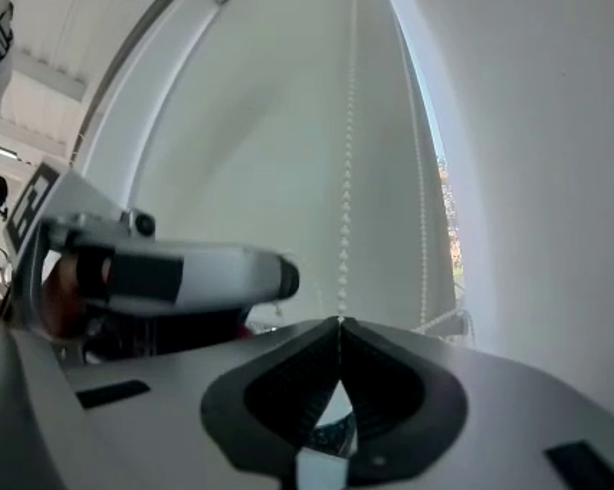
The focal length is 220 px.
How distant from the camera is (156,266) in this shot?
0.278ft

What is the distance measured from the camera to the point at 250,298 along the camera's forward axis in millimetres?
98

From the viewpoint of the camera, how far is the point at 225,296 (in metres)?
0.094

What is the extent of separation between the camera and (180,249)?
0.090m

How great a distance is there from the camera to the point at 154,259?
0.085m

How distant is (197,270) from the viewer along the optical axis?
90mm
